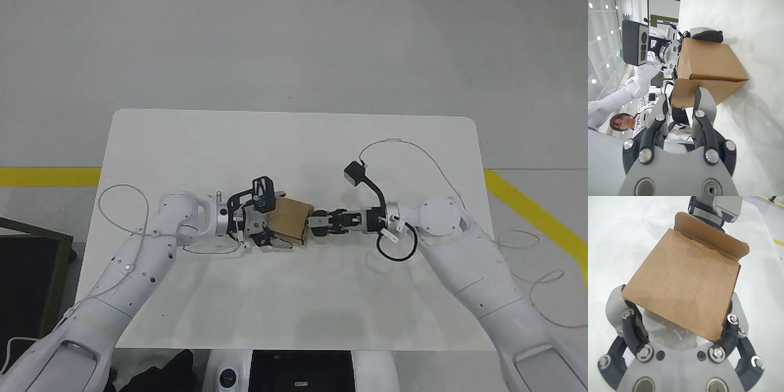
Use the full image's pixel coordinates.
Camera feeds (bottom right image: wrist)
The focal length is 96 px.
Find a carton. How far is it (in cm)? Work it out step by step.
Location: (683, 281)
Edges: (650, 253), (731, 293)
Span in pixels = sqrt((731 - 650)^2 + (293 - 253)^2) = 90 px
True span ≈ 8.3 cm
Depth = focal length * true span / span in pixels = 96 * 8.3 / 90 = 8.9 cm
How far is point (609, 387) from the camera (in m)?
0.10
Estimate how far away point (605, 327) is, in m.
0.12
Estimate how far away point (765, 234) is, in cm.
30.3
